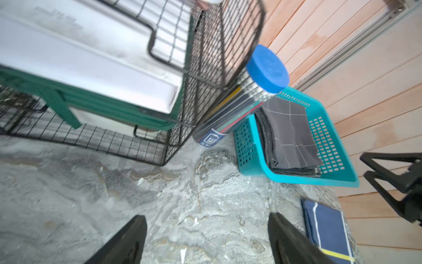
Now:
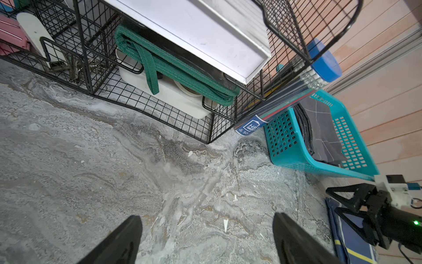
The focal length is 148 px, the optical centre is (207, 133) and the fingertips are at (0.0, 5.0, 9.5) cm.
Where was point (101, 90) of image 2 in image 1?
[20, 127]
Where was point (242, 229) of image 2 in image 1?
[203, 256]
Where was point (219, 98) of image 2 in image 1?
[156, 124]
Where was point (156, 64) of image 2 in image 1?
[65, 99]
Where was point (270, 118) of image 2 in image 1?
[229, 130]
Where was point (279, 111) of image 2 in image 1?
[236, 123]
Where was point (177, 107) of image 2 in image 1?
[121, 132]
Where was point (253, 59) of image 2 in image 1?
[165, 87]
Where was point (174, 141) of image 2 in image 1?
[120, 170]
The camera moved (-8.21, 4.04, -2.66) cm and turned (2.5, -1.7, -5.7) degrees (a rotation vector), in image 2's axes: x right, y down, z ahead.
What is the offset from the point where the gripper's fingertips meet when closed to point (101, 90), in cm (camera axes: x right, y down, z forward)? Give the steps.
Match in image 1: (20, 127)
Lens distortion: small
Without the rotation = (20, 127) rotated by (-2.5, 1.7, 5.7) degrees = (33, 116)
Shift in x = 33 - 101 = -68 px
Pixels from centre = 33 - 207 = -174 px
Depth = (focal length * move right - pixels from centre * move ahead) / shift = (148 * (-8.21) - (-174) * (-2.66)) / (-68) = (-1215.08 - 462.84) / (-68) = -1677.92 / (-68) = 24.7 cm
Right of the camera ≈ -17.9 cm
Down from the camera ≈ -6.7 cm
From the fingertips = (right, down, depth) - fingertips = (-17.9, -6.7, 24.7) - (0.0, 5.0, 9.5) = (-17.9, -11.7, 15.2) cm
Between the fingers? no
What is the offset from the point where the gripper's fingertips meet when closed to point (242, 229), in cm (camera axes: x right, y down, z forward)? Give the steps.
Match in image 1: (203, 256)
Lens distortion: small
Without the rotation = (203, 256) rotated by (-2.5, 1.7, 5.7) degrees = (194, 266)
Shift in x = 194 - 242 = -48 px
Pixels from centre = 194 - 207 = -13 px
Depth = (focal length * move right - pixels from centre * move ahead) / shift = (148 * (-8.21) - (-13) * (-2.66)) / (-48) = (-1215.08 - 34.58) / (-48) = -1249.66 / (-48) = 26.0 cm
Right of the camera ≈ 6.0 cm
Down from the camera ≈ 15.8 cm
From the fingertips = (right, down, depth) - fingertips = (6.0, 15.8, 26.0) - (0.0, 5.0, 9.5) = (6.0, 10.8, 16.5) cm
Between the fingers? no
